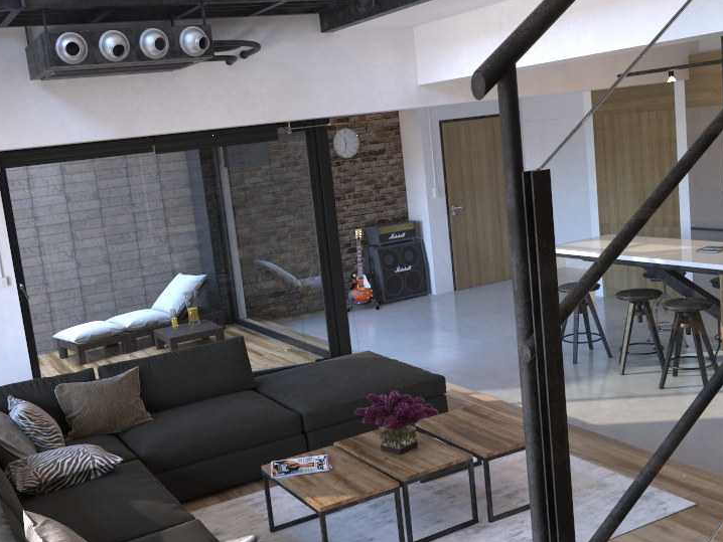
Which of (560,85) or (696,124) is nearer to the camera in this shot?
(696,124)

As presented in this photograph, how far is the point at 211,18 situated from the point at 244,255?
1962mm

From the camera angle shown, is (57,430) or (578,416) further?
(57,430)

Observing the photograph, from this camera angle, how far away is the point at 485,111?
11.3 meters

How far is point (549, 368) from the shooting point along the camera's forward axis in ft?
3.70

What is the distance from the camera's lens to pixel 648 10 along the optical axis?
4.99 meters

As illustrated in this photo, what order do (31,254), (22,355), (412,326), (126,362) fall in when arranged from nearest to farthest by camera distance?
(126,362)
(22,355)
(31,254)
(412,326)

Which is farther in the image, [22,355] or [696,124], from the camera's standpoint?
[22,355]

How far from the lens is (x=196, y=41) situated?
17.6 ft

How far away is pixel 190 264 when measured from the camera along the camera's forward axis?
722 centimetres

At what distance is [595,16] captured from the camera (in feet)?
17.5

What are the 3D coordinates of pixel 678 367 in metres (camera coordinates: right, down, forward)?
(0.44, 0.13, 1.25)

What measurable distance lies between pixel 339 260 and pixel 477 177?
14.1 ft

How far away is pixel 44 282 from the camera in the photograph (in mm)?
6992

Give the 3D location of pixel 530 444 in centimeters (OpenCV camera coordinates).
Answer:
(22, 23, 118)

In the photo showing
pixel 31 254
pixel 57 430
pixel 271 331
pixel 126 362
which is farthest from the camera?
pixel 271 331

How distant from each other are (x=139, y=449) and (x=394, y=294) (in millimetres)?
6357

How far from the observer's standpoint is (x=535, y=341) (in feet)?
3.72

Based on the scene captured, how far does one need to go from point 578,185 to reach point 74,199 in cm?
637

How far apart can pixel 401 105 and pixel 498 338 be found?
2740mm

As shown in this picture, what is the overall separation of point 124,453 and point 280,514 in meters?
0.91

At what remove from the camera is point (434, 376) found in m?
5.64

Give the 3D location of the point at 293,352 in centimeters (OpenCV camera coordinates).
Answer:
(-57, 69, 750)
